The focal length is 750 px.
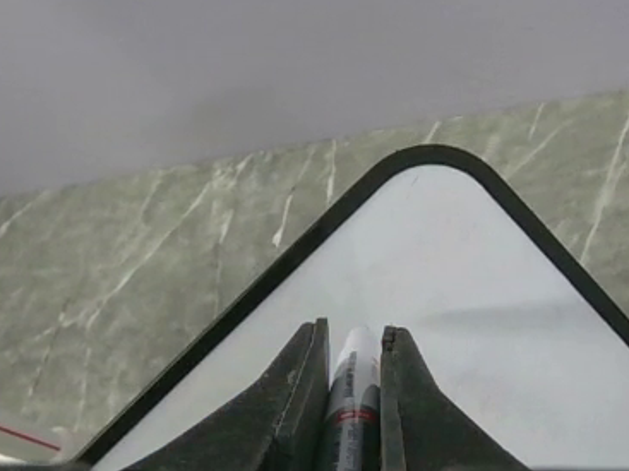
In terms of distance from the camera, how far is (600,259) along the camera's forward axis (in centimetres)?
43.6

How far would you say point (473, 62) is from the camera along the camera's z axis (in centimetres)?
50.6

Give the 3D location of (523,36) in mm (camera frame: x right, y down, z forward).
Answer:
(137, -129, 475)

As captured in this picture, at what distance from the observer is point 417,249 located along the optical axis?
0.219 m

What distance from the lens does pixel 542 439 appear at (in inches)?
8.77

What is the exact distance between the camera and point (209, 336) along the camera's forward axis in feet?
0.727

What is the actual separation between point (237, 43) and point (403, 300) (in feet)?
1.223

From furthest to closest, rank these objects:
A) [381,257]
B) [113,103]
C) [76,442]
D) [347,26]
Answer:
1. [113,103]
2. [76,442]
3. [347,26]
4. [381,257]

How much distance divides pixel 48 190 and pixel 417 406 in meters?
0.759

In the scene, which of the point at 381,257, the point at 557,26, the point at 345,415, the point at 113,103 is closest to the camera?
the point at 345,415

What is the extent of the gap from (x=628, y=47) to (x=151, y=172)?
0.444 metres

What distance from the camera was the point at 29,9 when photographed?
0.569 meters

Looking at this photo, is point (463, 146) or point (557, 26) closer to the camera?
point (557, 26)

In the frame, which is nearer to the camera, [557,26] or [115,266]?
[557,26]

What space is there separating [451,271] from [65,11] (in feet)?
1.450

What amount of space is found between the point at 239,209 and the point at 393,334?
19.66 inches

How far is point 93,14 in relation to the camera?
557 mm

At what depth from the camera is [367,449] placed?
10.1 cm

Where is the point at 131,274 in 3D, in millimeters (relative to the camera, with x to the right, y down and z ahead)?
(-157, 35, 662)

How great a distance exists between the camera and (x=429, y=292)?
0.726 feet

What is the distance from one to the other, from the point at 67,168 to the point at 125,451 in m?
0.587

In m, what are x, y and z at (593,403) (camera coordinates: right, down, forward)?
(0.087, 0.052, 0.222)

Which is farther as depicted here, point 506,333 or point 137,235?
point 137,235
